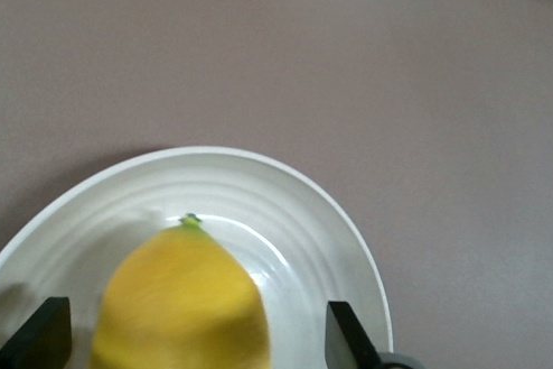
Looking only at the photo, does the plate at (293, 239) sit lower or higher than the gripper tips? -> Higher
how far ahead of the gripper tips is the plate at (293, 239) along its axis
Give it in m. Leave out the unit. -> 0.047
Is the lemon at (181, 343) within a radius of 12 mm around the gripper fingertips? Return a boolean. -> False
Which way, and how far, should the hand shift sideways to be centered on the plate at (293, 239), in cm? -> right 4.3
